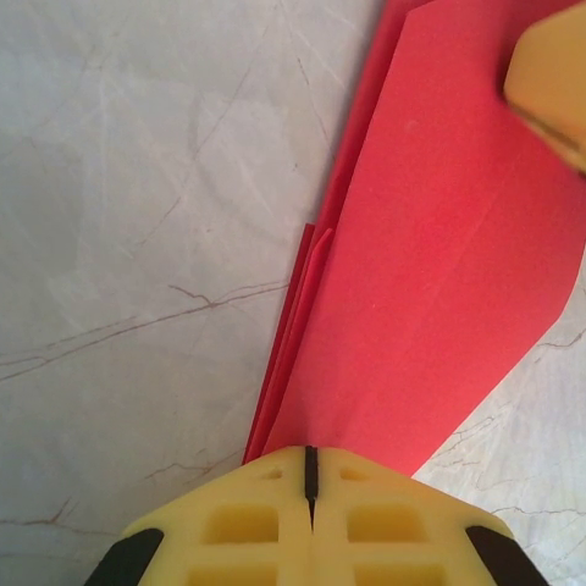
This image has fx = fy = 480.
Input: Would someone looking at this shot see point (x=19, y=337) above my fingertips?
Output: Yes.
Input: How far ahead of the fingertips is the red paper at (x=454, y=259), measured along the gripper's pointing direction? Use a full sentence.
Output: The forward offset of the red paper at (x=454, y=259) from the gripper's fingertips along the tool axis is 3.4 cm.
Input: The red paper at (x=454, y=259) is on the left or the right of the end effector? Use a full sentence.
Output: With respect to the fingers, the red paper at (x=454, y=259) is located on the right.
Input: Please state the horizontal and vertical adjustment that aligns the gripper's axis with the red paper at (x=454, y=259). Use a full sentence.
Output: The in-plane displacement from the gripper axis to the red paper at (x=454, y=259) amounts to 3.3 cm right and 3.2 cm up.
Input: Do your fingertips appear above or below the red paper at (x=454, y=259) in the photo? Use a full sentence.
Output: The fingertips appear below the red paper at (x=454, y=259) in the photo.
